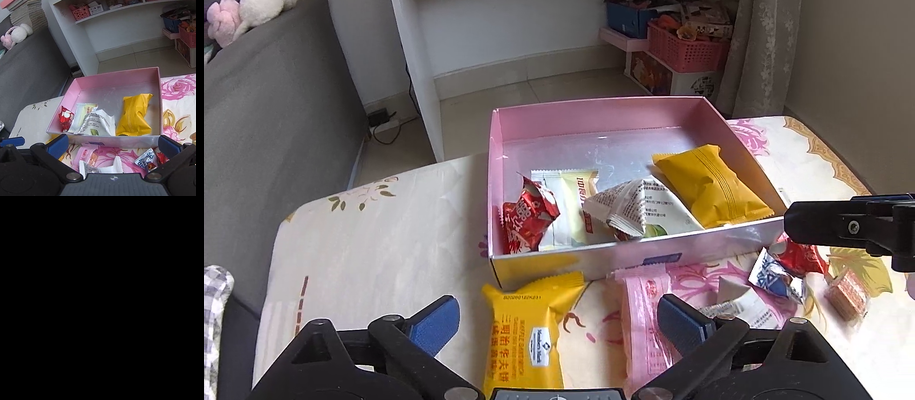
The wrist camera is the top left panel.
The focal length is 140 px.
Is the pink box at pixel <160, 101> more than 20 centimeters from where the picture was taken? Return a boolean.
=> true
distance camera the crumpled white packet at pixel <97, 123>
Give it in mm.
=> It's roughly 260 millimeters from the lens.
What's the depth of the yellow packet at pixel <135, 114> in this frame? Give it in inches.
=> About 9.1 inches.
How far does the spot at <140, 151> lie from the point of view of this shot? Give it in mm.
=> 232 millimeters.
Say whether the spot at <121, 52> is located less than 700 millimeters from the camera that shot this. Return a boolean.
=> false
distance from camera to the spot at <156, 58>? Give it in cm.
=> It's 97.1 centimeters away.
